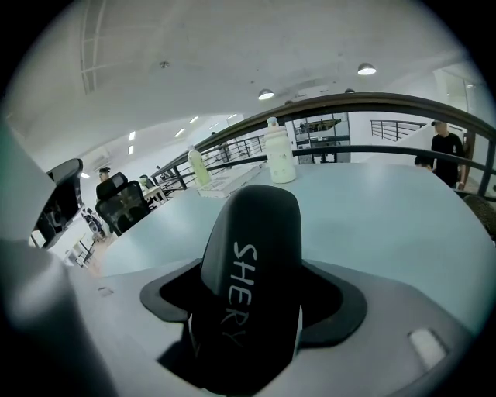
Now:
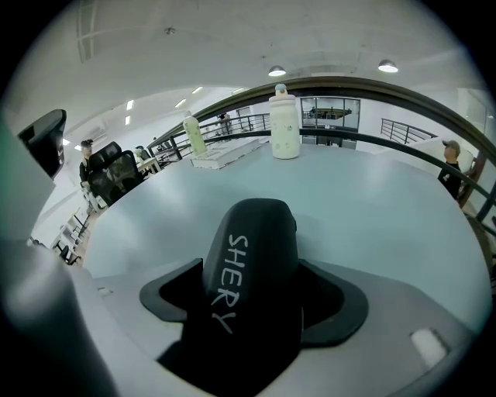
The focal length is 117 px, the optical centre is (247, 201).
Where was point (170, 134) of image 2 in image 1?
[173, 164]
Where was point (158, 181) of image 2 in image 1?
[167, 211]
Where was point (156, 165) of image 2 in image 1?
[161, 193]
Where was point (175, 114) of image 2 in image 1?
[175, 143]
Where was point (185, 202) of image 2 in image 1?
[197, 233]
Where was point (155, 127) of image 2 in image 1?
[157, 156]
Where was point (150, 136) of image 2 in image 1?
[153, 165]
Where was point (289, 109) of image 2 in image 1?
[281, 139]
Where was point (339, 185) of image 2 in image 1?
[336, 203]
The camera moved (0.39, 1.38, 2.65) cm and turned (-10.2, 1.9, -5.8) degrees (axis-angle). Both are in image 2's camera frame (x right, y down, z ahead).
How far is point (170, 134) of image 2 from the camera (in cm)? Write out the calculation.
Same point in image 1: (173, 164)
Lens distortion: too large to triangulate
Estimated depth ~ 116.8 cm
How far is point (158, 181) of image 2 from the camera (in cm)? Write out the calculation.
Same point in image 1: (167, 211)
Lens distortion: too large to triangulate
Estimated depth ~ 43.9 cm
